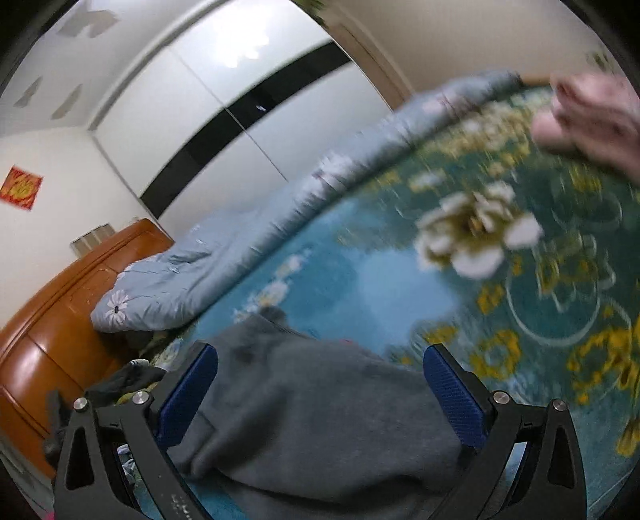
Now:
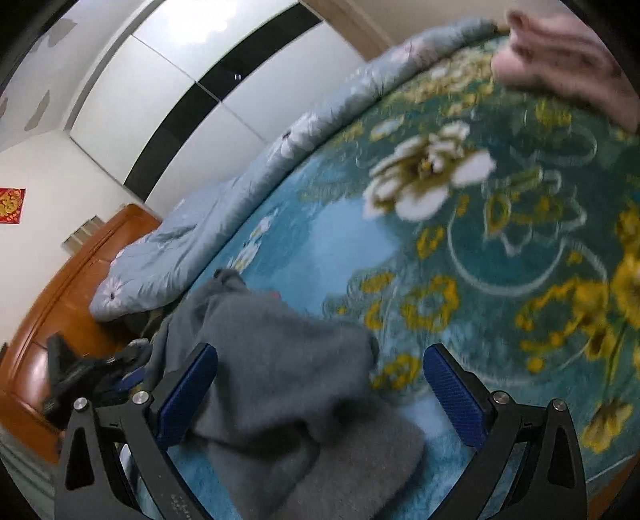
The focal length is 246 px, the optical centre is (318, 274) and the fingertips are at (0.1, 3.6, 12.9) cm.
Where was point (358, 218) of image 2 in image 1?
[411, 269]
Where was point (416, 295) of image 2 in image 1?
[483, 348]
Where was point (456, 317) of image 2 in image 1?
[520, 366]
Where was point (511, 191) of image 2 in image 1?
[558, 254]
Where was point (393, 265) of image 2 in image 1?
[456, 318]
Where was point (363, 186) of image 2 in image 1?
[411, 237]
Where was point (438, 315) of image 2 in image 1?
[503, 365]
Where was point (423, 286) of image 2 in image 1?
[488, 339]
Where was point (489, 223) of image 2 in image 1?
[542, 284]
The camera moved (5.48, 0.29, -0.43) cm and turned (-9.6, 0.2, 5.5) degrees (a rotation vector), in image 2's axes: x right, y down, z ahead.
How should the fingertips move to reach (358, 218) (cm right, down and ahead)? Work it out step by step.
Same point in image 1: (411, 269)
Lens distortion: too large to triangulate
Depth ≈ 25.0 cm
Right of the camera ≈ 4.1 cm
Down from the camera ≈ -5.9 cm
From the fingertips = (right, down, depth) - fingertips = (4.1, -5.9, 25.0) - (0.1, 3.6, 12.9) = (4.0, -9.5, 12.1) cm
Between the fingers? no
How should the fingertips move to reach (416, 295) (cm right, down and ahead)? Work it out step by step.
Same point in image 1: (483, 348)
Lens distortion: too large to triangulate
Depth ≈ 14.8 cm
Right of the camera ≈ 6.3 cm
Down from the camera ≈ 1.3 cm
From the fingertips = (right, down, depth) - fingertips = (6.3, 1.3, 14.8) - (0.1, 3.6, 12.9) = (6.2, -2.3, 1.9) cm
Between the fingers? no
